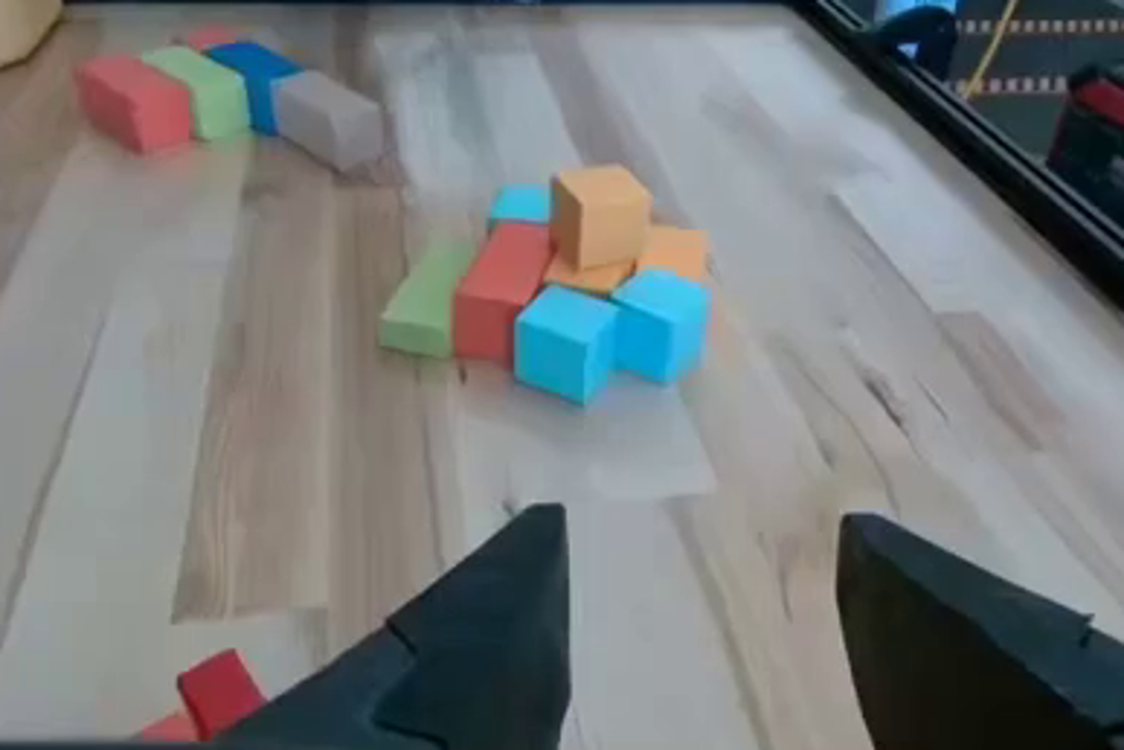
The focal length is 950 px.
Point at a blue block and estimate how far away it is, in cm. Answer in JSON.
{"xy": [660, 303], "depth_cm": 35.9}
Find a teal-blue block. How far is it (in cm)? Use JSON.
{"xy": [564, 324], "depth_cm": 34.6}
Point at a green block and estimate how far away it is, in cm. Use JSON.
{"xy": [216, 85], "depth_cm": 49.6}
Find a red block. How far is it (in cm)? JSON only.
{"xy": [501, 283], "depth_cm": 36.2}
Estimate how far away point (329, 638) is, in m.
0.270
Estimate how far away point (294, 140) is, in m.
0.501
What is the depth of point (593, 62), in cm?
63.6
